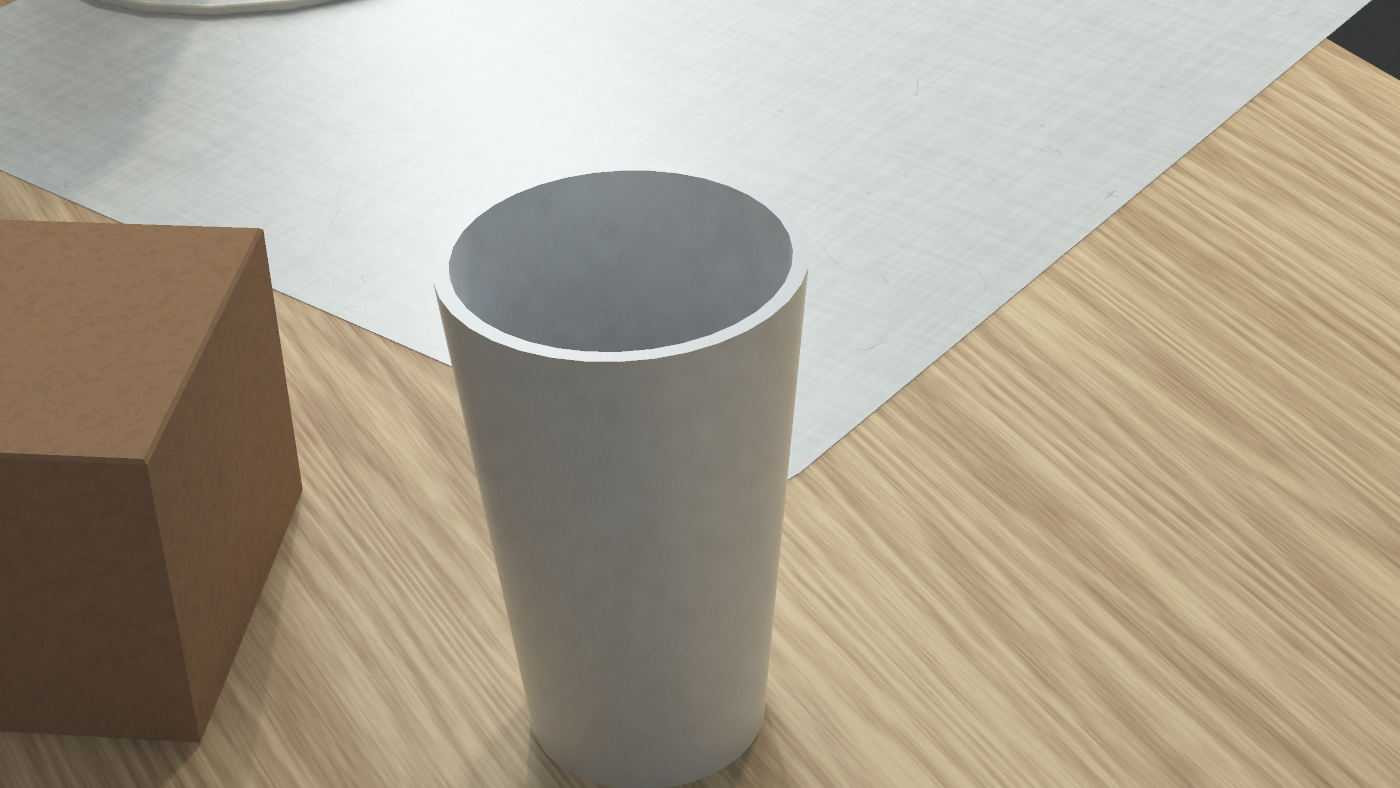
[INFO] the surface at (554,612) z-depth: 19 in.
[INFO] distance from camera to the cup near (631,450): 18 in.
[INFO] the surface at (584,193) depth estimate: 19 in.
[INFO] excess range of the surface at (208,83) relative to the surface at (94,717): 9 in.
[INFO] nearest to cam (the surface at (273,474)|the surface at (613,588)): The surface at (613,588).
